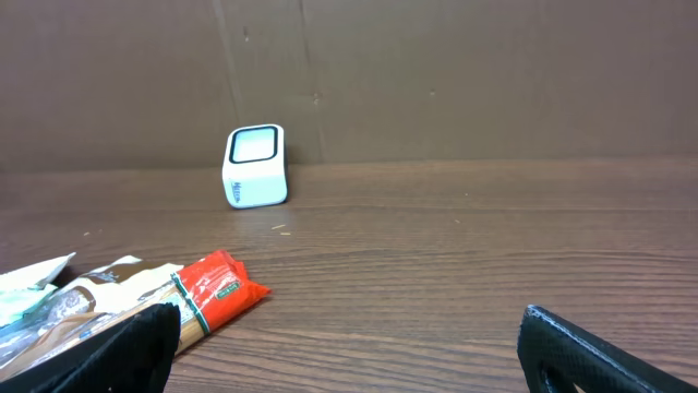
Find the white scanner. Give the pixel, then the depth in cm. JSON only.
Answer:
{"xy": [254, 165], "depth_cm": 51.4}

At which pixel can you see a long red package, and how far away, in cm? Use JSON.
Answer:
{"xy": [218, 289], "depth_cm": 32.5}

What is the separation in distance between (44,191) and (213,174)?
1.091 ft

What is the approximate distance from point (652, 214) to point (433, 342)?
333 mm

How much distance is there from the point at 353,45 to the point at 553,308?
451mm

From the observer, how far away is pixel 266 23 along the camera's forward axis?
22.27 inches

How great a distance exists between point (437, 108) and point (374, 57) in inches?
5.17

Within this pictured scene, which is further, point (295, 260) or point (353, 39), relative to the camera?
point (353, 39)

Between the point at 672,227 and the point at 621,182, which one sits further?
the point at 621,182

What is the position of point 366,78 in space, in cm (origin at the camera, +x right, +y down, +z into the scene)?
(3.4, -19.1, 57.7)

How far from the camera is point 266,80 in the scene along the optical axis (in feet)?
1.998

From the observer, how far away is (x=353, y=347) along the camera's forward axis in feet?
0.969

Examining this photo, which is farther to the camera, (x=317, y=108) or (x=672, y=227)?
(x=317, y=108)

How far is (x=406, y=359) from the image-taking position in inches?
11.03

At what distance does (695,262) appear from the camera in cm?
34.2

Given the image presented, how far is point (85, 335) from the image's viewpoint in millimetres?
285

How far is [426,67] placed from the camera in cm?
55.3

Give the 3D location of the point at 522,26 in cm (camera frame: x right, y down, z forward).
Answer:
(25.4, -24.2, 50.4)

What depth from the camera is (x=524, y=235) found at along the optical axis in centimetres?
40.7
